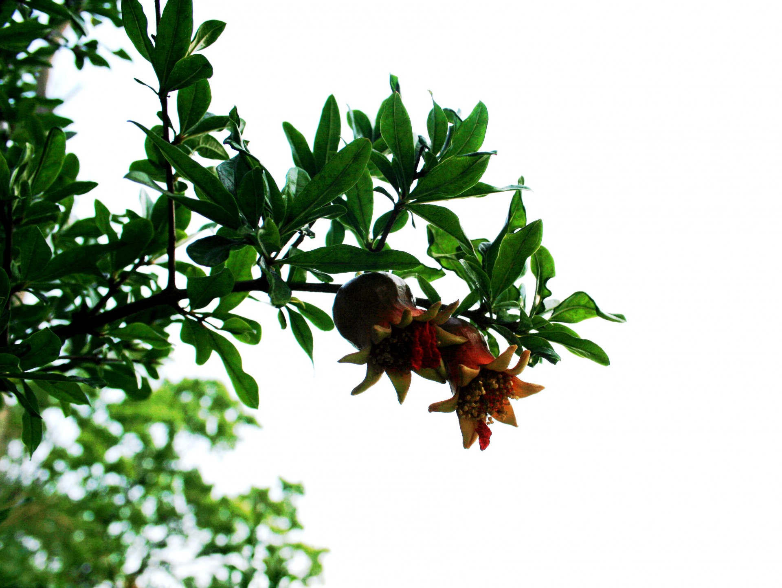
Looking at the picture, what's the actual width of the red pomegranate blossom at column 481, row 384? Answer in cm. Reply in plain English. The real-world width of the red pomegranate blossom at column 481, row 384 is close to 4.1 cm.
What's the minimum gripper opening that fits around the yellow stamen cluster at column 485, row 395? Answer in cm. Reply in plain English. To fit around the yellow stamen cluster at column 485, row 395, the fingers should spread 1.7 cm.
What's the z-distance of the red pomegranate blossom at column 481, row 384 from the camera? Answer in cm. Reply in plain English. The red pomegranate blossom at column 481, row 384 has a depth from the camera of 27.4 cm.
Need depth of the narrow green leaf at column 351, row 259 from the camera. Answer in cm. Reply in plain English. The distance between the lens and the narrow green leaf at column 351, row 259 is 27.8 cm.
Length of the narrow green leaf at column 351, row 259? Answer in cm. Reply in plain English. The real-world length of the narrow green leaf at column 351, row 259 comes to approximately 5.3 cm.
